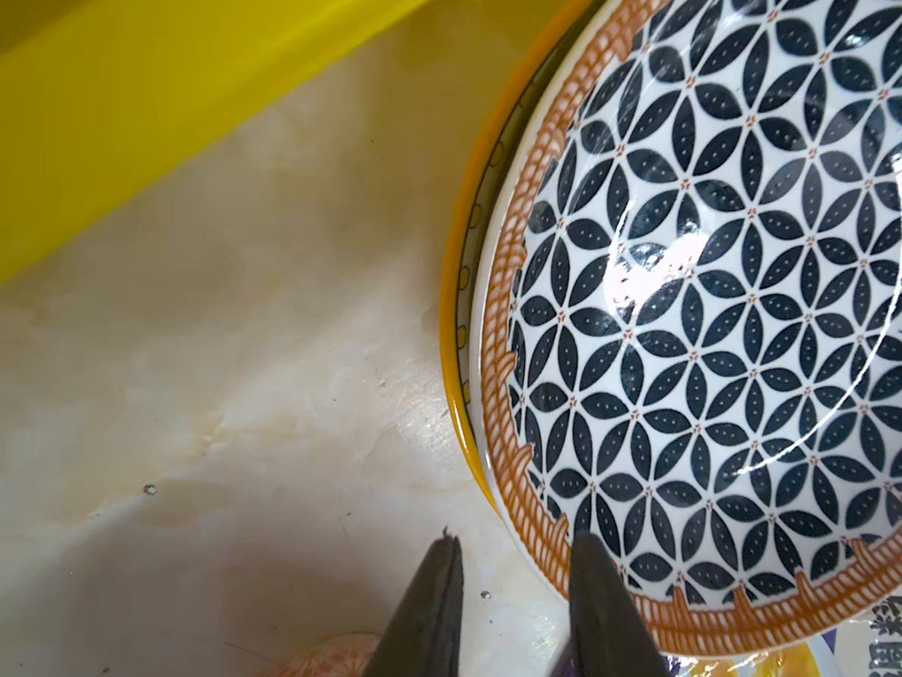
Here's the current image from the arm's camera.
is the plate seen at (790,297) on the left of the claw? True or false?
false

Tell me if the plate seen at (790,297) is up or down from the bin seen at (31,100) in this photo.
down

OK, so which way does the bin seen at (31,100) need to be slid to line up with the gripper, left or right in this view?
right

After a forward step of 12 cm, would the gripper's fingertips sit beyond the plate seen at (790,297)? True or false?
true

